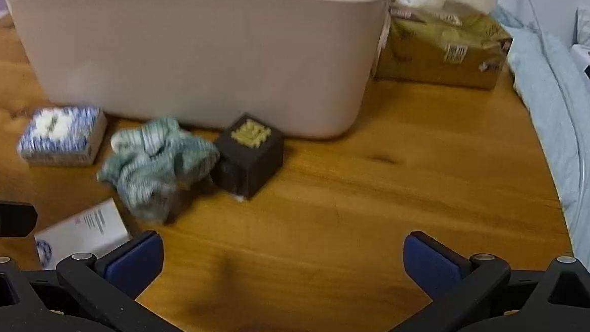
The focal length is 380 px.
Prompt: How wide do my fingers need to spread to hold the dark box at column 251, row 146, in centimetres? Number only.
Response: 5.1

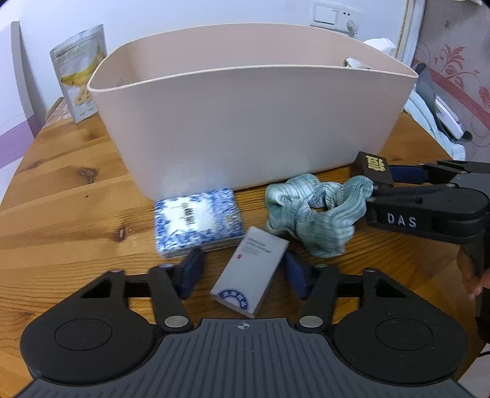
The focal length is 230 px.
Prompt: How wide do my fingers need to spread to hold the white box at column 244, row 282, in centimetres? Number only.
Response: 3.0

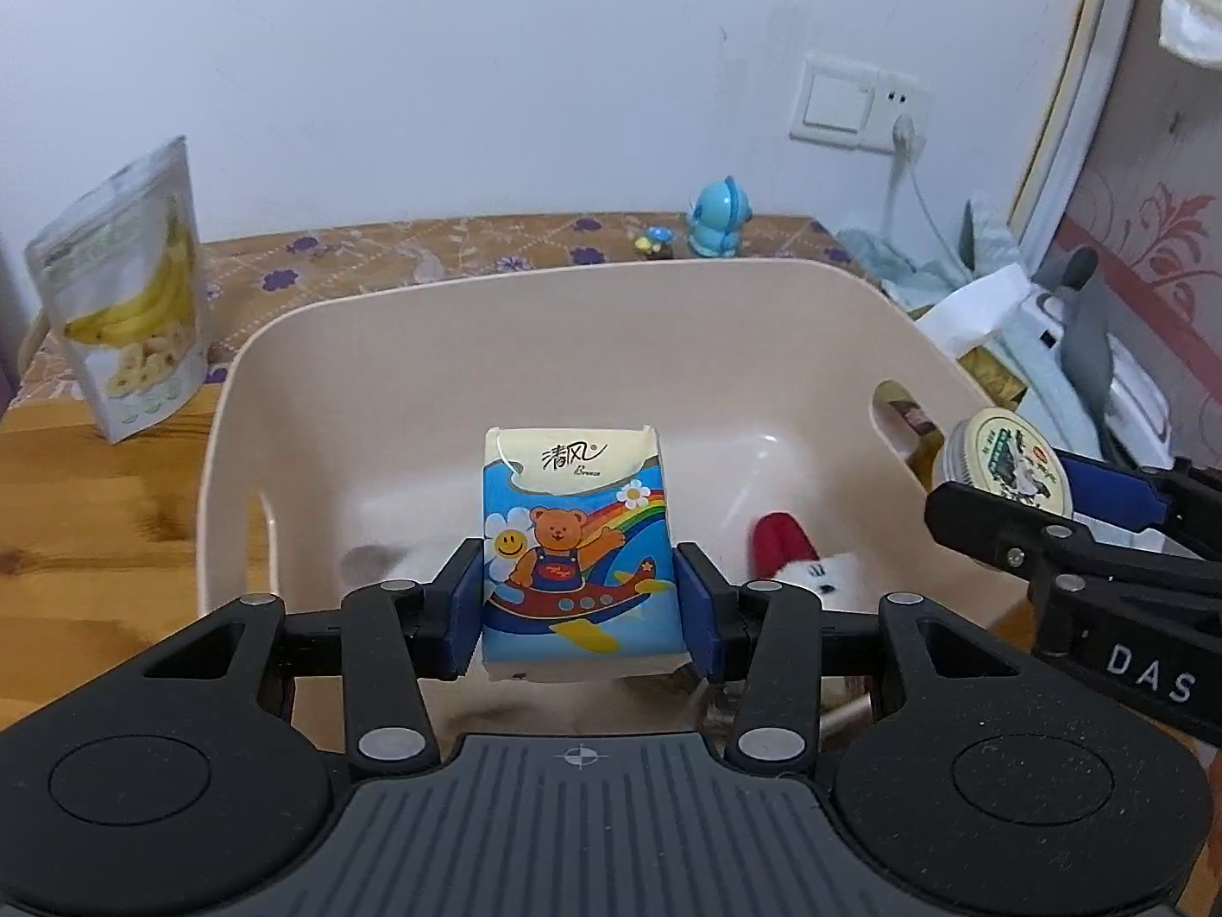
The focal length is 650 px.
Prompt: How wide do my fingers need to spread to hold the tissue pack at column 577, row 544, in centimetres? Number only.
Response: 4.1

